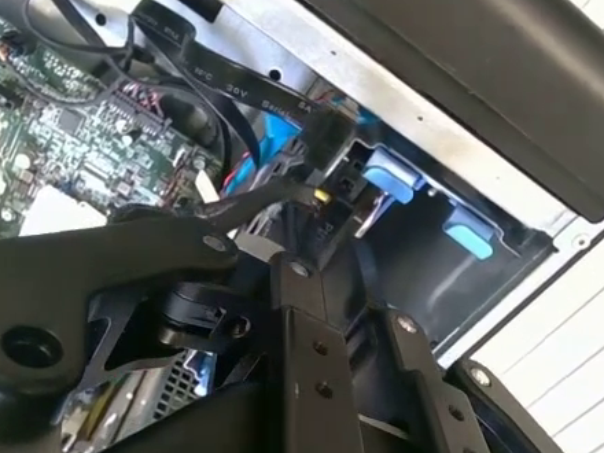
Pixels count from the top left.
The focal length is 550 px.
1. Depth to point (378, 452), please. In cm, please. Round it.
9
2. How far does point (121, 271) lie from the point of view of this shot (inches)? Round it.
3
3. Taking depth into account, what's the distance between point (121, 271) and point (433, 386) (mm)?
58
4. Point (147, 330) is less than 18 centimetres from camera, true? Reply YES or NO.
YES.
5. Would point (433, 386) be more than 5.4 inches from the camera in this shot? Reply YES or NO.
NO.
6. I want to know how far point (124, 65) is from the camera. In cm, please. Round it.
29
